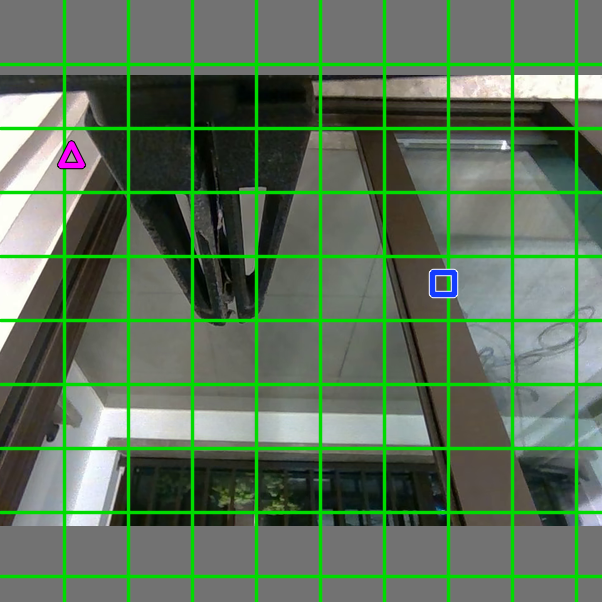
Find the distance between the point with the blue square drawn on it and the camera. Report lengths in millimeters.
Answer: around 685 mm
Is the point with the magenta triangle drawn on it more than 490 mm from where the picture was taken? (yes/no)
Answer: yes
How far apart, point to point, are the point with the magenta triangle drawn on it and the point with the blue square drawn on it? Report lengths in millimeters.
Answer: around 815 mm
